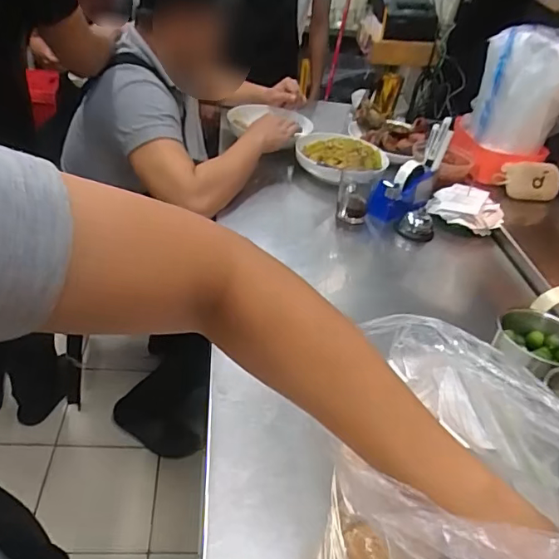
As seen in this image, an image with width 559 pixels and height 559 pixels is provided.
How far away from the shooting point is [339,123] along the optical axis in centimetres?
170.5

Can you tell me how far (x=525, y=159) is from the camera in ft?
3.83

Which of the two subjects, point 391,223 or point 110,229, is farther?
point 391,223

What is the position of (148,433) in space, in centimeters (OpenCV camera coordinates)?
(-40.5, 47.3, 154.9)

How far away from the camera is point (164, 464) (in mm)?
1507

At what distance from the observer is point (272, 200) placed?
1149mm

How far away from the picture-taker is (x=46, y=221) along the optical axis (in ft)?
0.71

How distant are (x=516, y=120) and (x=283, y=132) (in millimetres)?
518

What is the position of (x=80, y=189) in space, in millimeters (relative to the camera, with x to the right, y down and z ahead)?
(-105, -47, 262)

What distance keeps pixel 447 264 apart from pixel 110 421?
3.643 feet

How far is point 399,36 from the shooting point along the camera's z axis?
139.6cm

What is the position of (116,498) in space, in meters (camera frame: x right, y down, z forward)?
(-0.457, 0.614, 1.406)

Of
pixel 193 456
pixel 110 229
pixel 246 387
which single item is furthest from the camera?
pixel 193 456

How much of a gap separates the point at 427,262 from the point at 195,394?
2.570 feet

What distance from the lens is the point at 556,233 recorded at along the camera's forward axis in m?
1.24

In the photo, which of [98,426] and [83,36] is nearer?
[83,36]

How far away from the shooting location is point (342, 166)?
1.19 metres

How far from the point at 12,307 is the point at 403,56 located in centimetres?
147.2

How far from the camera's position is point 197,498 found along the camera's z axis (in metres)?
1.41

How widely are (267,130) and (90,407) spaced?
103.3 centimetres

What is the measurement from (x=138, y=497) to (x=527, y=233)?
1244 millimetres

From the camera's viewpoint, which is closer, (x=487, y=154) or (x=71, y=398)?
(x=487, y=154)

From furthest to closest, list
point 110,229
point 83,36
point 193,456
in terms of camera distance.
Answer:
point 193,456
point 83,36
point 110,229
